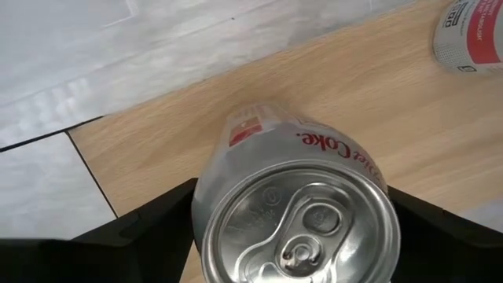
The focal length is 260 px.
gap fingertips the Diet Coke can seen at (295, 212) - 32 millimetres
